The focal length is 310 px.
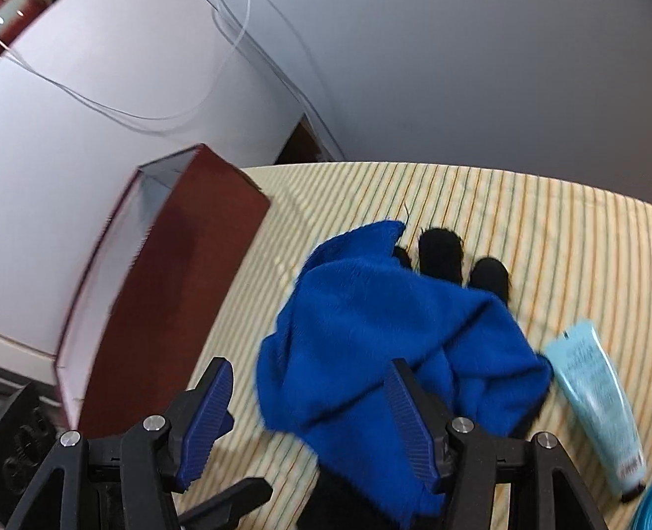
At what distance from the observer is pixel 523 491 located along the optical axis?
5.1cm

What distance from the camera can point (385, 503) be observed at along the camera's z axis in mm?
120

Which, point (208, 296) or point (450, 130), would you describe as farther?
point (450, 130)

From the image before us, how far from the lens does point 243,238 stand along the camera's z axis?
287mm

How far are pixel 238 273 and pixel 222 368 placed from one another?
19.5cm

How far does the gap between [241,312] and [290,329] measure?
9.4 cm

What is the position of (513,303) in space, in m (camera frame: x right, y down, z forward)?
(0.113, 0.021, 0.158)

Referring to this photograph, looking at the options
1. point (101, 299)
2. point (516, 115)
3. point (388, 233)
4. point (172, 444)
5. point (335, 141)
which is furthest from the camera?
point (335, 141)

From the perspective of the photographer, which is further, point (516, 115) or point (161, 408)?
point (516, 115)

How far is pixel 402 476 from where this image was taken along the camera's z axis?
0.411 ft

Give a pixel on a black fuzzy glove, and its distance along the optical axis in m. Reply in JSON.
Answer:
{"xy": [440, 252], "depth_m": 0.167}

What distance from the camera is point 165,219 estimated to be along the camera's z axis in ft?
0.715

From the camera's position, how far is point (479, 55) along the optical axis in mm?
318

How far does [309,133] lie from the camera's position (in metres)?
0.652

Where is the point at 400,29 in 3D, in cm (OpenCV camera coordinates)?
(11.3, -34.3, 33.8)

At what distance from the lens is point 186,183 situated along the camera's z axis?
0.228 meters

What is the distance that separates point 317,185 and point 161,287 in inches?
6.65

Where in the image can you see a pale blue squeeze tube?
[598, 410]

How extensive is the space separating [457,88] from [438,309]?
42.0cm
